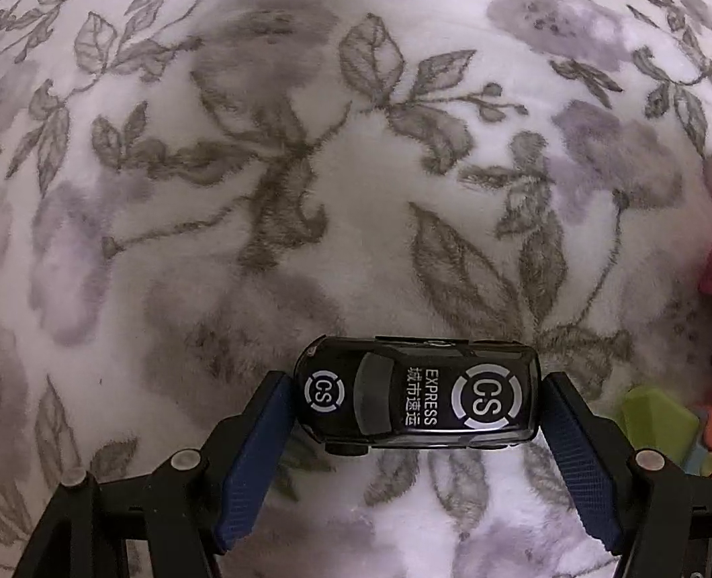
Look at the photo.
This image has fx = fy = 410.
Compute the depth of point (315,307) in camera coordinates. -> ~0.129 meters
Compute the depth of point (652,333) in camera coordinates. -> ~0.127 meters
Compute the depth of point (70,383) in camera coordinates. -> ~0.125 meters
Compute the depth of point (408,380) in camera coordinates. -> ~0.102 meters
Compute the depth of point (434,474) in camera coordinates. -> ~0.121 meters
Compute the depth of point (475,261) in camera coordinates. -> ~0.132 meters
